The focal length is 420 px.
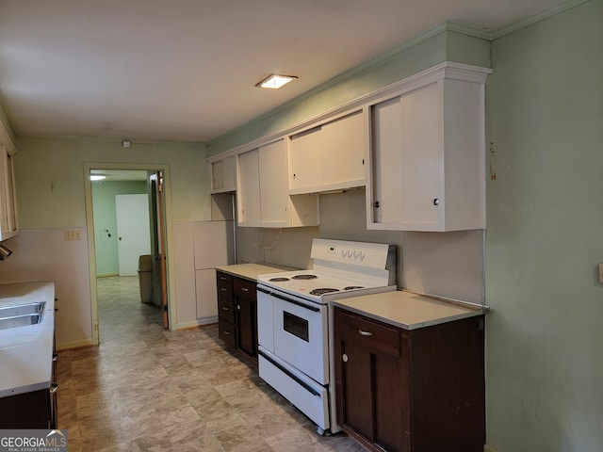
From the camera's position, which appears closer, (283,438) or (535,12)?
(535,12)

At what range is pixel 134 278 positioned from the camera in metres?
9.45

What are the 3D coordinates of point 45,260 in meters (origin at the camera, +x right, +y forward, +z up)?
(-2.66, 4.32, -0.36)

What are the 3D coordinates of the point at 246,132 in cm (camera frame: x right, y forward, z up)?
(-56, 419, 94)

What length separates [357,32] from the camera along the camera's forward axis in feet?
6.95

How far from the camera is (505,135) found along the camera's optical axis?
2.11 meters

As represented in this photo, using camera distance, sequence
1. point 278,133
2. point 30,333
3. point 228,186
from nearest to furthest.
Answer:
1. point 30,333
2. point 278,133
3. point 228,186

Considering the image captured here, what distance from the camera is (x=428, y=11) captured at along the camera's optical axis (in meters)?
1.91

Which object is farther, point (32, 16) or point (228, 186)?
point (228, 186)

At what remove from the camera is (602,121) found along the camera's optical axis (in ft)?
5.74

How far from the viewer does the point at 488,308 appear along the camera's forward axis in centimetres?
220

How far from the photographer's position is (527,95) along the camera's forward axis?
2.01 metres

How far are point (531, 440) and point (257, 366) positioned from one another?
2.14m

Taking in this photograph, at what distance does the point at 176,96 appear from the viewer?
123 inches

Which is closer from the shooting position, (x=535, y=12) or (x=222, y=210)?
(x=535, y=12)

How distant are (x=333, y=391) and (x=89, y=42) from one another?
92.7 inches

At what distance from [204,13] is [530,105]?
1.58m

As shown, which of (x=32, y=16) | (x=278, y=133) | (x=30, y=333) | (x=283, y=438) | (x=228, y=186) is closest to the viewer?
(x=32, y=16)

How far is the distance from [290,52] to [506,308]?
1807 mm

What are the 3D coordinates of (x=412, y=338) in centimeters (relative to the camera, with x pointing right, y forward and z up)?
(53, 199, -54)

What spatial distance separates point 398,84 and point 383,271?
118 centimetres

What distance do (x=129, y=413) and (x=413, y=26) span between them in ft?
10.2

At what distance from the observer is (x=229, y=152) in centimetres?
452
